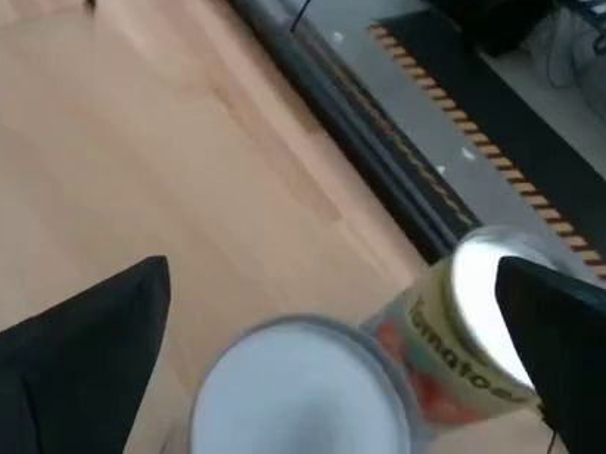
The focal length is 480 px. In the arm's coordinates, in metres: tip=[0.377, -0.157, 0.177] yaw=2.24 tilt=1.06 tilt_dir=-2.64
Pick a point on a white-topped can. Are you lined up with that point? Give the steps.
White-topped can: pixel (297, 388)
Where the gripper would land if lowered vertically: (284, 345)
Offset right in the image: about 0.004 m
Offset up in the image: about -0.012 m
Image right, in the arm's axes = (cos(yaw), sin(yaw)) = (cos(2.24), sin(2.24)) = (-0.620, 0.784)
Image up, in the arm's axes = (-sin(yaw), cos(yaw)) = (-0.784, -0.620)
Move = offset right * image right + offset up * image up = 0.004 * (-0.620, 0.784) + (-0.012) * (-0.784, -0.620) = (0.007, 0.011) m
Target = tip + move = (0.377, -0.157) + (0.007, 0.011) = (0.384, -0.146) m
Distance to move = sqrt(0.007^2 + 0.011^2) = 0.013 m
Lined up (within 0.02 m)? 0.013 < 0.02, so yes
